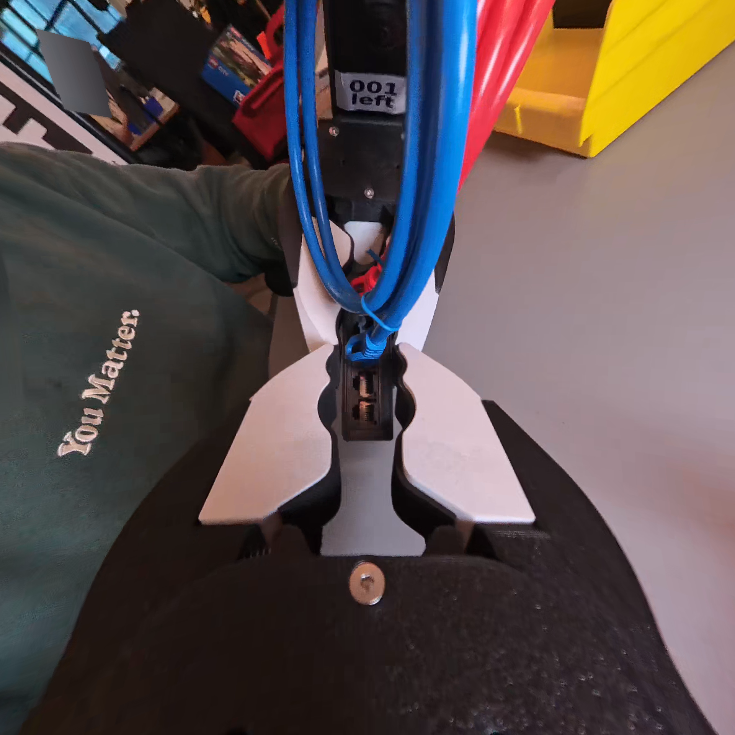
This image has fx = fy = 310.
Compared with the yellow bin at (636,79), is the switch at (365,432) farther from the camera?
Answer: No
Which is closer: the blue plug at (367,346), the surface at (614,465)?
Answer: The blue plug at (367,346)
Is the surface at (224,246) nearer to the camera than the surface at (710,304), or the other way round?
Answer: The surface at (710,304)
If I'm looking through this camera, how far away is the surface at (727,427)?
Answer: 0.152 metres
